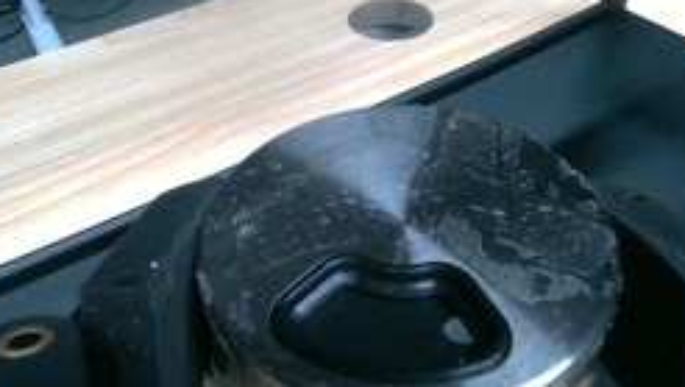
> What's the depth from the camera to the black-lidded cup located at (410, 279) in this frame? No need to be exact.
Approximately 7 cm.
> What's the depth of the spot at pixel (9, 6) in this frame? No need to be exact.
Approximately 162 cm.
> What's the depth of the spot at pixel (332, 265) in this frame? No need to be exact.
Approximately 7 cm.
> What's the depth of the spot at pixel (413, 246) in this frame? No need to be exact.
Approximately 7 cm.
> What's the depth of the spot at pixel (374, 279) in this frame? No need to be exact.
Approximately 7 cm.
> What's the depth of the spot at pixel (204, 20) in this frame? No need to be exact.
Approximately 34 cm.
